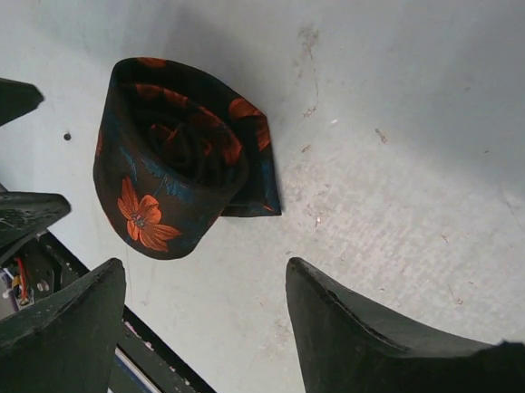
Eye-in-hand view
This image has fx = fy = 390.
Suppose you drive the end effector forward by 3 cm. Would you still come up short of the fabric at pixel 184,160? Yes
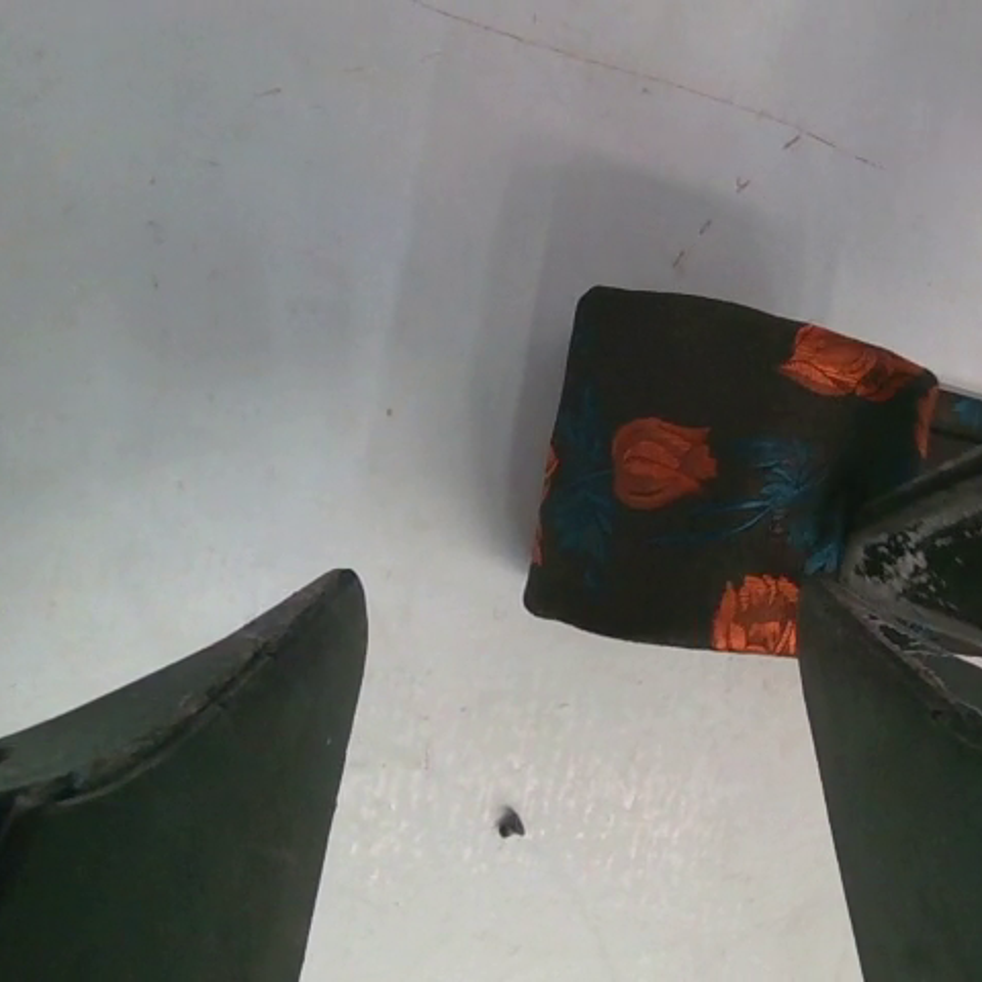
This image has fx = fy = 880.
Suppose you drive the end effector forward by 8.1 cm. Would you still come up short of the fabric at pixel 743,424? No
